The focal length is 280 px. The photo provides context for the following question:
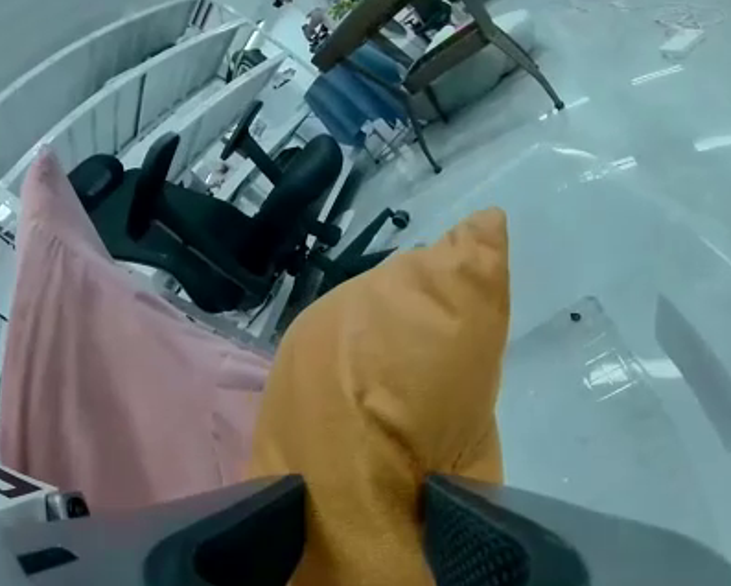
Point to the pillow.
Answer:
(398, 367)

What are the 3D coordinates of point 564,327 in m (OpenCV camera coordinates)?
(0.357, 0.052, 0.433)

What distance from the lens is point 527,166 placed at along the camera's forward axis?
0.317m

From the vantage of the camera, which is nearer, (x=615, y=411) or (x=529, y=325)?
(x=615, y=411)

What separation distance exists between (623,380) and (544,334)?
162 mm

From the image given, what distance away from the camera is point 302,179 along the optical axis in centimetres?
55.4

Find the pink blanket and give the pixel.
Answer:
[92, 387]

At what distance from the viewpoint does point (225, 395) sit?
358 millimetres

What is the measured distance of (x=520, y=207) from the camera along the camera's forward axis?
353mm

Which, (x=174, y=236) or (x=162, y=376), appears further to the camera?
(x=174, y=236)

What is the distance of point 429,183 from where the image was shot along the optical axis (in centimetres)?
115.5

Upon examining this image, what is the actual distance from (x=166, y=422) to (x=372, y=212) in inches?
52.36

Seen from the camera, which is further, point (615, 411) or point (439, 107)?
point (439, 107)

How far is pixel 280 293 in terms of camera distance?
126.7 cm

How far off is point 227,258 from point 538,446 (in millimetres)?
696

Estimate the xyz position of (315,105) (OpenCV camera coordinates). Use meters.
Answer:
(-0.295, -1.140, 1.548)

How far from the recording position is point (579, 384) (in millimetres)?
361

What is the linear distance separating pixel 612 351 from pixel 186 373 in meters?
0.641

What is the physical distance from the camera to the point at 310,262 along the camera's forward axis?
0.923 meters
